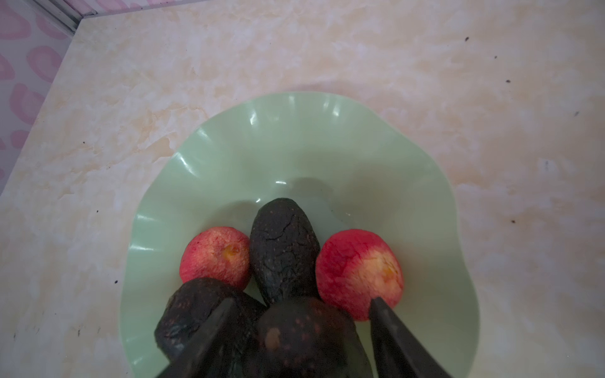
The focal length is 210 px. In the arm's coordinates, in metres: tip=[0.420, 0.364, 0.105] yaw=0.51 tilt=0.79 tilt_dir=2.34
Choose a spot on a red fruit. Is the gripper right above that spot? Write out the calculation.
Red fruit: at (358, 269)
Spot straight below the gripper: (298, 310)
Gap right in the image: about 0.027 m
Gap up in the image: about 0.016 m
Image right, in the arm's axes = (cos(yaw), sin(yaw)) = (cos(0.51), sin(0.51)) = (0.873, 0.488)
Image up, in the arm's axes = (-sin(yaw), cos(yaw)) = (-0.488, 0.873)
Move = gap right * image right + gap up * image up = 0.027 * (0.873, 0.488) + 0.016 * (-0.488, 0.873) = (0.016, 0.027) m
New position = tip + move = (0.420, 0.364) + (0.016, 0.027) = (0.436, 0.391) m
Length of the move = sqrt(0.016^2 + 0.027^2) = 0.031 m
Lined up (within 0.02 m)? 0.031 >= 0.02, so no
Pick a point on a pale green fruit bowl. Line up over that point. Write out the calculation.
Pale green fruit bowl: at (303, 146)
Spot straight below the gripper: (298, 310)
Gap right in the image: about -0.009 m, after correcting for the viewing angle (in raw pixels, the point is right of the landing spot)
Gap up in the image: about 0.105 m
Image right, in the arm's axes = (cos(yaw), sin(yaw)) = (cos(0.51), sin(0.51)) = (0.873, 0.488)
Image up, in the arm's axes = (-sin(yaw), cos(yaw)) = (-0.488, 0.873)
Move = gap right * image right + gap up * image up = -0.009 * (0.873, 0.488) + 0.105 * (-0.488, 0.873) = (-0.059, 0.087) m
New position = tip + move = (0.420, 0.364) + (-0.059, 0.087) = (0.361, 0.451) m
Length of the move = sqrt((-0.059)^2 + 0.087^2) = 0.105 m
Lined up to begin with (within 0.02 m)? 0.105 >= 0.02, so no
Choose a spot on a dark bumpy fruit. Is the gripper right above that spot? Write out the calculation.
Dark bumpy fruit: at (284, 244)
Spot straight below the gripper: (298, 310)
Gap right in the image: about -0.019 m
Gap up in the image: about 0.029 m
Image right, in the arm's axes = (cos(yaw), sin(yaw)) = (cos(0.51), sin(0.51)) = (0.873, 0.488)
Image up, in the arm's axes = (-sin(yaw), cos(yaw)) = (-0.488, 0.873)
Move = gap right * image right + gap up * image up = -0.019 * (0.873, 0.488) + 0.029 * (-0.488, 0.873) = (-0.031, 0.016) m
New position = tip + move = (0.420, 0.364) + (-0.031, 0.016) = (0.389, 0.380) m
Length of the move = sqrt((-0.031)^2 + 0.016^2) = 0.035 m
Lined up (within 0.02 m)? 0.035 >= 0.02, so no
